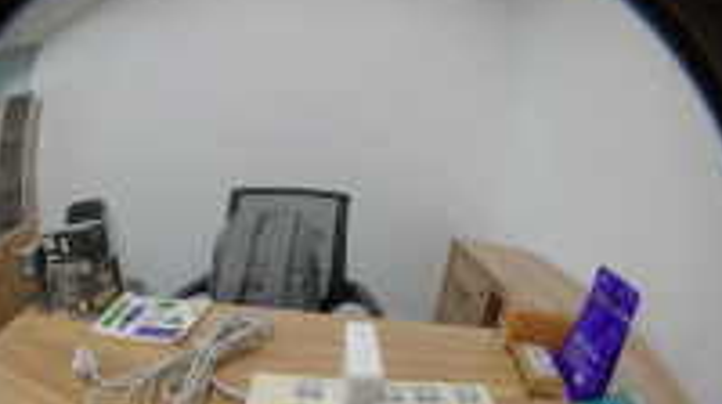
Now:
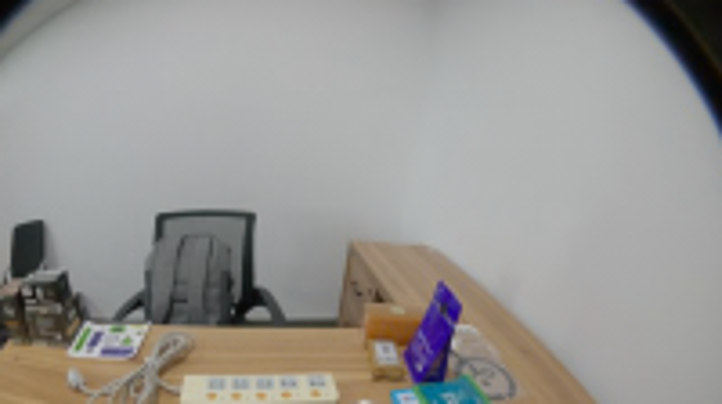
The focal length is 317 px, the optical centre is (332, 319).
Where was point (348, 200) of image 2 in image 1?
[445, 196]
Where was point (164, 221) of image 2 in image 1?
[240, 197]
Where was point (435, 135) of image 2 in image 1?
[533, 131]
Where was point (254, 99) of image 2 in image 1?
[341, 80]
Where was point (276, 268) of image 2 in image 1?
[367, 266]
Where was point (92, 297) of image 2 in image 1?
[153, 285]
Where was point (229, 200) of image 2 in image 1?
[314, 188]
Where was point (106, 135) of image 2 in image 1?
[175, 112]
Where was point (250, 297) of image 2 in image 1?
[340, 292]
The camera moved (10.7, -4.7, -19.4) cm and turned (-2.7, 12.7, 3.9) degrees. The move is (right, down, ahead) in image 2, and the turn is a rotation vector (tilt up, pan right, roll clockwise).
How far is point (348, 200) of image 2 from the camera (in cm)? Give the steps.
In image 1: (445, 196)
Lens distortion: too large to triangulate
Depth: about 169.7 cm
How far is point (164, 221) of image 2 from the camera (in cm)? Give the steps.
In image 1: (240, 197)
Lens distortion: too large to triangulate
Depth: about 106.8 cm
